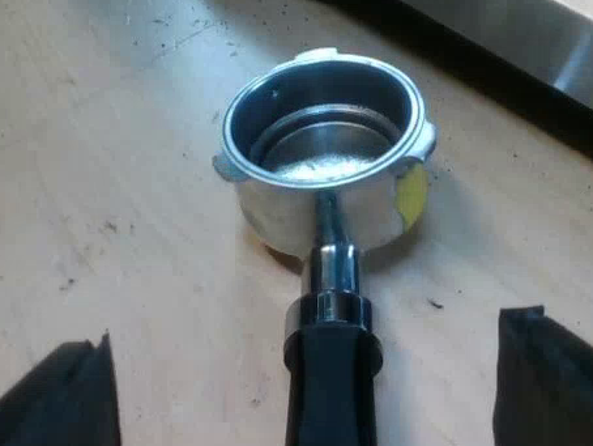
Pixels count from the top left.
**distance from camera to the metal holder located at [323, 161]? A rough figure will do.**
Its depth is about 10 inches.

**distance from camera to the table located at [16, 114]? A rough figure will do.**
Its depth is about 11 inches.

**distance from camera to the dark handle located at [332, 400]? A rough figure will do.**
Its depth is about 7 inches.

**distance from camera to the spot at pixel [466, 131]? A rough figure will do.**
Its depth is about 11 inches.

